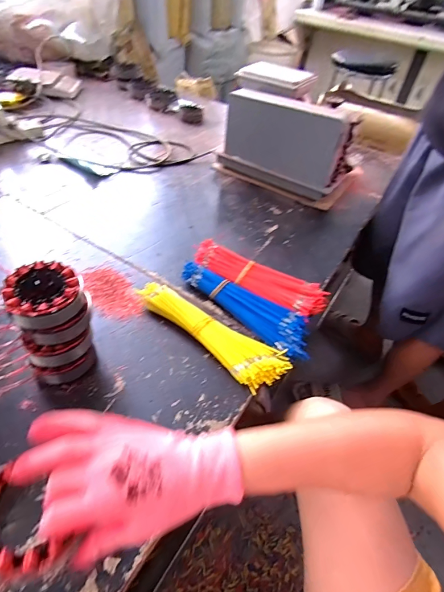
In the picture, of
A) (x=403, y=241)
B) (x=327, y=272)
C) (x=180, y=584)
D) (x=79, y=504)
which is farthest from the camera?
(x=403, y=241)

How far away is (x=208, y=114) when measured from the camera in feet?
3.974

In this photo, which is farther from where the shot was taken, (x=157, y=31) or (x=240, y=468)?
(x=157, y=31)

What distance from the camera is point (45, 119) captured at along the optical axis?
105.4cm

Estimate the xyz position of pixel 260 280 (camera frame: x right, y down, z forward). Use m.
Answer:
(0.070, -0.027, 0.622)

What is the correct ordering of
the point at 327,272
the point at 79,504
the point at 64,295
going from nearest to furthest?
the point at 79,504, the point at 64,295, the point at 327,272

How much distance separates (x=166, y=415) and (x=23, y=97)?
47.58 inches

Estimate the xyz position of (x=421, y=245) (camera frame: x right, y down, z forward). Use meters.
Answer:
(0.521, -0.133, 0.901)

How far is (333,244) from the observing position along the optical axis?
0.760 metres

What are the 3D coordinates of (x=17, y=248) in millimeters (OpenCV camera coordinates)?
(-398, -93, 673)

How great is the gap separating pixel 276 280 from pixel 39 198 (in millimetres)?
577

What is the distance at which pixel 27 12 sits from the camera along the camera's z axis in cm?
127.8

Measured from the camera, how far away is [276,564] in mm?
813

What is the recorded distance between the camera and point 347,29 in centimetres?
211.5

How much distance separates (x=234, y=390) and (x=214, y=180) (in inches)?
24.19

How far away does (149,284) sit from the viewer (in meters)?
0.587

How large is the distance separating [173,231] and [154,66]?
5.018ft

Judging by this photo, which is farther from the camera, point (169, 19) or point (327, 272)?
point (169, 19)

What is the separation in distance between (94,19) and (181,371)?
166.5 centimetres

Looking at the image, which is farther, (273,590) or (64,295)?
(273,590)

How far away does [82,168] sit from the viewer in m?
0.878

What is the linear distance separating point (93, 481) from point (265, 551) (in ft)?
2.529

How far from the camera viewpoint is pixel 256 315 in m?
0.577
